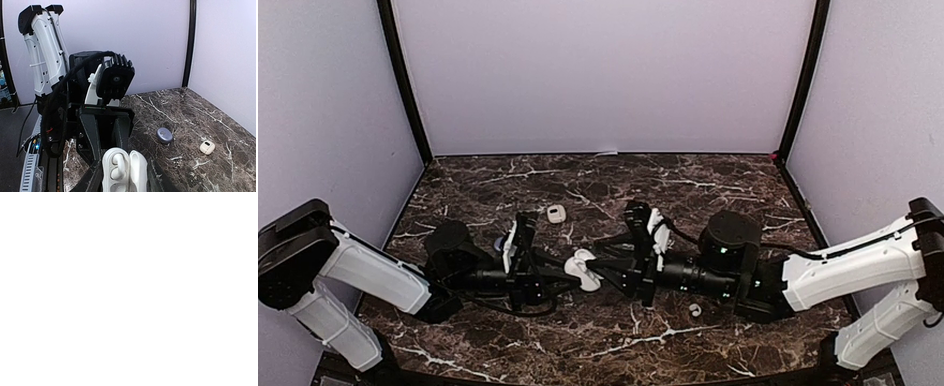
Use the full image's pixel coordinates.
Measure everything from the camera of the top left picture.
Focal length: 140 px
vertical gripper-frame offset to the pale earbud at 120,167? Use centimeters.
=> Down: 1.9 centimeters.
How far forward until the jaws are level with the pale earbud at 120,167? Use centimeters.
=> 1.2 centimeters.
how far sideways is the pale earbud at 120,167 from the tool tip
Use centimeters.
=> Left: 0.4 centimeters.
